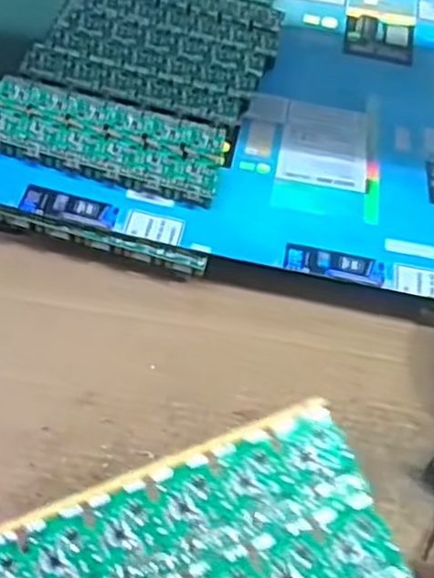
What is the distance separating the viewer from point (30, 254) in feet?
1.775

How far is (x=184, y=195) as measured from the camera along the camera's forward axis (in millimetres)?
530

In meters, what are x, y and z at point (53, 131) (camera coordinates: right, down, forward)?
(-0.122, -0.117, 0.541)

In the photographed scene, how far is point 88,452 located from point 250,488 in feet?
0.486

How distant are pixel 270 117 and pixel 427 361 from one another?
0.249 meters

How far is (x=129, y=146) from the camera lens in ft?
1.790

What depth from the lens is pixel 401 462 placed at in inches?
18.19

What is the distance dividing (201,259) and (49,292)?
11.4cm

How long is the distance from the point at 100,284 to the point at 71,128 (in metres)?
0.120

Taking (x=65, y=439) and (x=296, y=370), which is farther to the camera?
(x=296, y=370)

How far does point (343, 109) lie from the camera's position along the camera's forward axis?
65.4cm

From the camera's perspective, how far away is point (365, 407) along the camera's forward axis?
1.596ft

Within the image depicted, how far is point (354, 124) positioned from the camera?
641 millimetres

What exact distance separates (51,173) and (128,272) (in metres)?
0.092

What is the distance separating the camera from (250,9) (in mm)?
728

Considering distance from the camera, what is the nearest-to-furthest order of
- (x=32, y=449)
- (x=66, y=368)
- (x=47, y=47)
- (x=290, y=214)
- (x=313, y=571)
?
(x=313, y=571) → (x=32, y=449) → (x=66, y=368) → (x=290, y=214) → (x=47, y=47)

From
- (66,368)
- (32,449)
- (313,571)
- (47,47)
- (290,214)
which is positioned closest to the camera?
(313,571)

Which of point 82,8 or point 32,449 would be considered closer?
point 32,449

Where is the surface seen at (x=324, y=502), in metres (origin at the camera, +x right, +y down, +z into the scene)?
(0.047, 0.094, 0.324)

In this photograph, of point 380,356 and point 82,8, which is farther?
point 82,8

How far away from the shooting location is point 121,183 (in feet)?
1.744

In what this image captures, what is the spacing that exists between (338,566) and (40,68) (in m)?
0.454

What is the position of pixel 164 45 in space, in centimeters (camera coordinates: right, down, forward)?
(-4.7, -21.4, 65.3)
